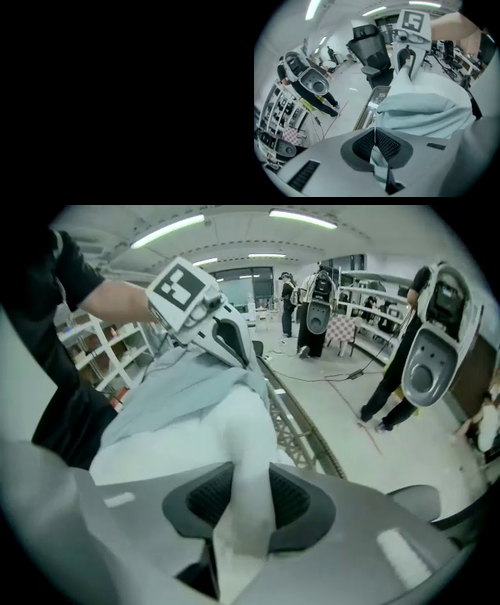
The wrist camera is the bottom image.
Query: i need the depth for pixel (305,362)
[centimetres] Leave out the unit.
Result: 181
Query: At what distance from the camera does pixel (311,361) appear in centimetres? Leave out the unit.
Result: 181
Query: Which is the more distant of pixel (307,359) and pixel (271,405)?
Result: pixel (307,359)
Query: depth check: pixel (225,351) vs pixel (350,372), which is farther
Result: pixel (350,372)
